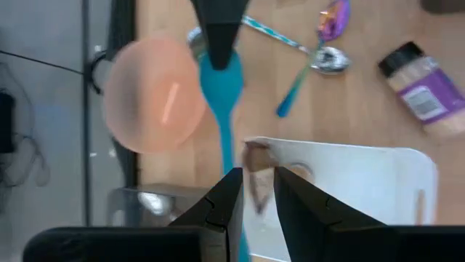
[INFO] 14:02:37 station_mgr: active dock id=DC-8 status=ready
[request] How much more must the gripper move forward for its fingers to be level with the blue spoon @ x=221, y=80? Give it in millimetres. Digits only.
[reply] 94
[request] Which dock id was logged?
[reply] The logged dock id is DC-8.
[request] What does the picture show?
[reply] A dark gripper is over a wooden surface with a long blue utensil, a pinkish bowl, a white tray, a jar with a purple label and some other colourful utensils.
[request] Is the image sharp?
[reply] No, much of it is soft and blurry.
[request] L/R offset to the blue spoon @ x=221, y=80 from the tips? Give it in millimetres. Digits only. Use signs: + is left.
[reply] 20
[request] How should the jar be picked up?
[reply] Grip it firmly around its body and keep it level in case the lid is loose.
